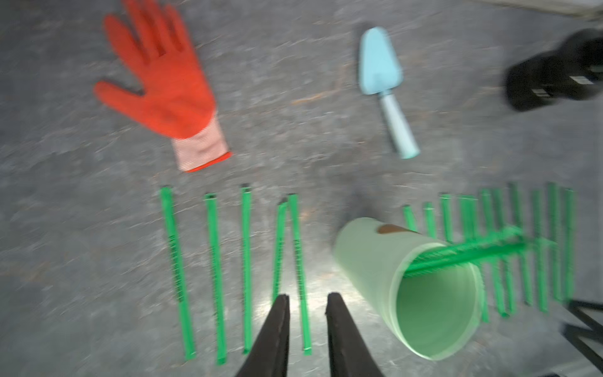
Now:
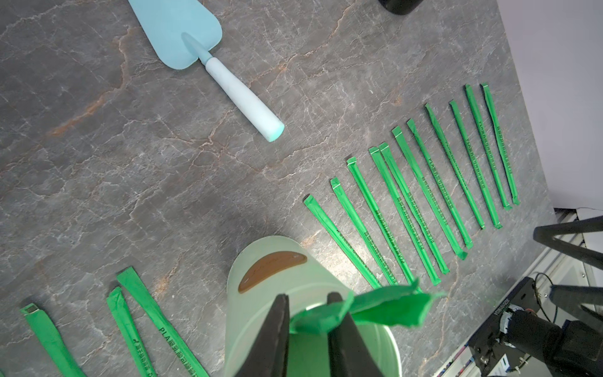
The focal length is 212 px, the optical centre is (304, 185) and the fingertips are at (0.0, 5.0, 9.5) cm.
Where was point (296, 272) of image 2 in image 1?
[419, 236]
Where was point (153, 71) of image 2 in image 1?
[352, 88]
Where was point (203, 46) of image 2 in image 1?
[385, 85]
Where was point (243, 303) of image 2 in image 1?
[383, 239]
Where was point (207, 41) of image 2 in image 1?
[389, 83]
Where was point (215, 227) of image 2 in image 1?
[346, 195]
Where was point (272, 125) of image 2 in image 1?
[412, 149]
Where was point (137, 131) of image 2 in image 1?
[331, 118]
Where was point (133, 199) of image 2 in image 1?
[313, 156]
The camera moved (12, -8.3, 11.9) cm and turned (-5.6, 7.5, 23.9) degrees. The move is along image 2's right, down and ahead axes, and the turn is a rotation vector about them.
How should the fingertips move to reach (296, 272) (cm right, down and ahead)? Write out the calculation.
In image 1: (419, 236)
Lens distortion: small
Without the rotation = (419, 236) rotated by (5.6, -7.5, -23.9) degrees = (391, 171)
Disparity in y = 171 - 272 = -101 px
Pixels from centre = 171 - 185 = -14 px
Depth = (focal length * move down - pixels from centre * move ahead) / disparity = (212 * (-8.3) - (-14) * 11.9) / (-101) = (-1759.6 - (-166.6)) / (-101) = -1593 / (-101) = 15.8 cm
Right of the camera ~ -0.6 cm
Down from the camera ~ 6.0 cm
From the fingertips = (right, down, depth) - fingertips = (-0.6, 6.0, 15.8) - (0.0, 5.0, 9.5) = (-0.6, 1.0, 6.3) cm
If I closed now, would that point be between the fingertips? no
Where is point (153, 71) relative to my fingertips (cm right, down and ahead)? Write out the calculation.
In image 1: (352, 88)
Lens distortion: small
Without the rotation = (352, 88) rotated by (5.6, -7.5, -23.9) degrees = (277, 57)
Disparity in x = 277 - 153 = 124 px
Pixels from centre = 277 - 304 = -27 px
Depth = (focal length * move right - pixels from centre * move ahead) / disparity = (212 * 12 - (-27) * 11.9) / 124 = (2544 - (-321.3)) / 124 = 2865.3 / 124 = 23.1 cm
Right of the camera ~ -16.4 cm
Down from the camera ~ -11.7 cm
From the fingertips = (right, down, depth) - fingertips = (-16.4, -11.7, 23.1) - (0.0, 5.0, 9.5) = (-16.4, -16.7, 13.6) cm
If I closed now, would that point be between the fingertips? no
